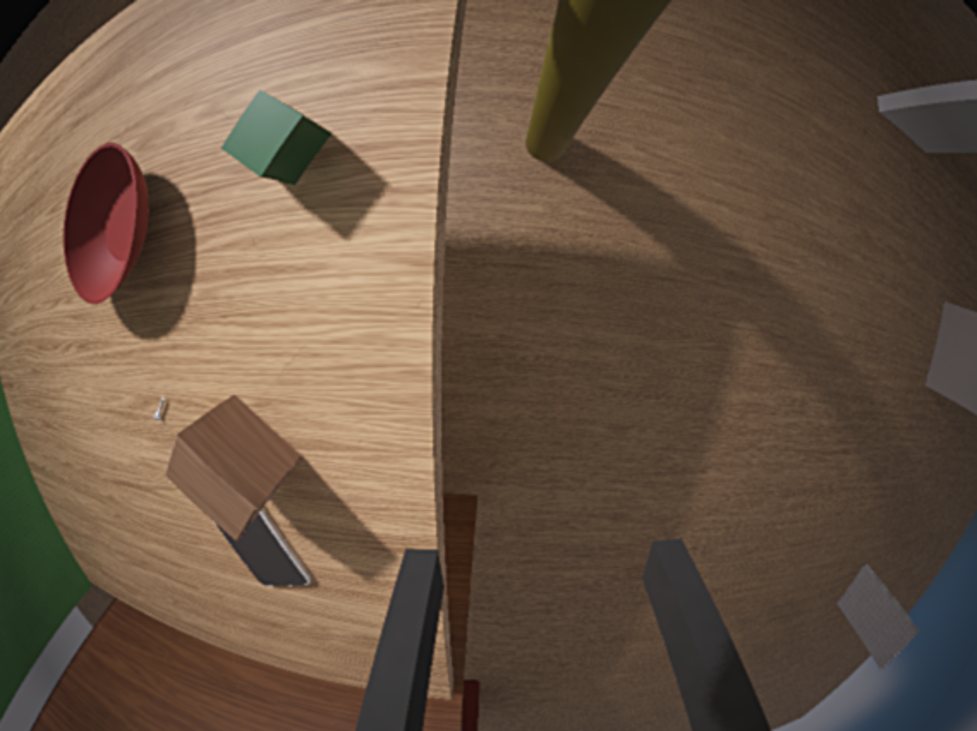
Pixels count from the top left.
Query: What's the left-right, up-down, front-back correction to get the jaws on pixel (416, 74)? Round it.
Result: Left by 3 inches, up by 8 inches and forward by 6 inches
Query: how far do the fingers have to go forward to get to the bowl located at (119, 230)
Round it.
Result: 6 inches
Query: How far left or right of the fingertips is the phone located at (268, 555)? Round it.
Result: Left by 9 inches
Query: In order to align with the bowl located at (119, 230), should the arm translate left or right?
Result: Left
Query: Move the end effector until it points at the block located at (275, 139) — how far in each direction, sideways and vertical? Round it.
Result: Left by 5 inches and up by 6 inches
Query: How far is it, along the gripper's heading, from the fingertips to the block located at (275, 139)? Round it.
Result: 4 inches
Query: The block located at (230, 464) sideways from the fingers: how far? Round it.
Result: Left by 8 inches
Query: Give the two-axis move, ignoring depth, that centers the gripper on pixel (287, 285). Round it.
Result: Left by 6 inches and up by 3 inches
